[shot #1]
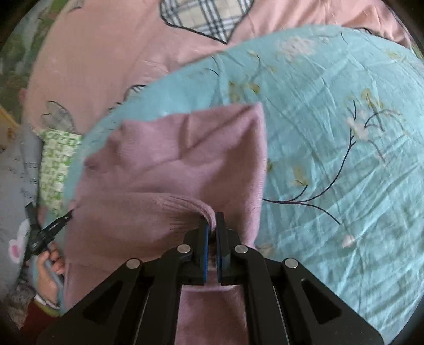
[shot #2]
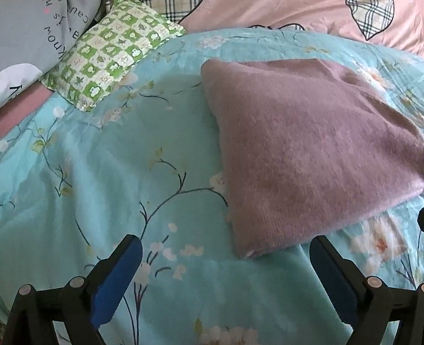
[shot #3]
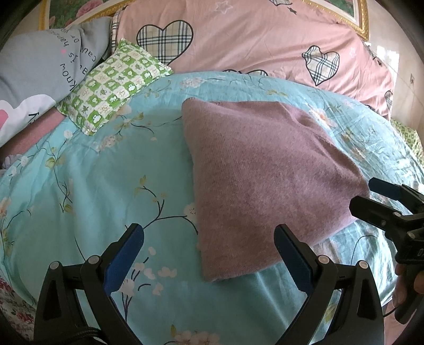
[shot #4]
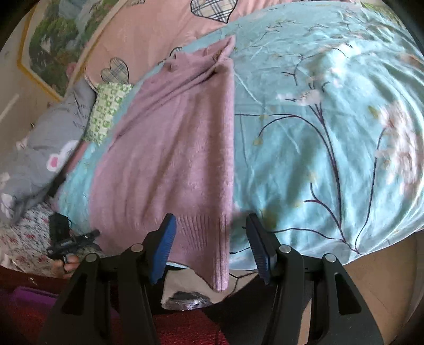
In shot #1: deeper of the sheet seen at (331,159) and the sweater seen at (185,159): The sweater
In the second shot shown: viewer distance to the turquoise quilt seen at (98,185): 0.22 meters
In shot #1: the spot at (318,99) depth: 0.14 meters
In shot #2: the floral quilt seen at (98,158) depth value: 0.26 meters
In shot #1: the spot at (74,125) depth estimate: 0.41 meters
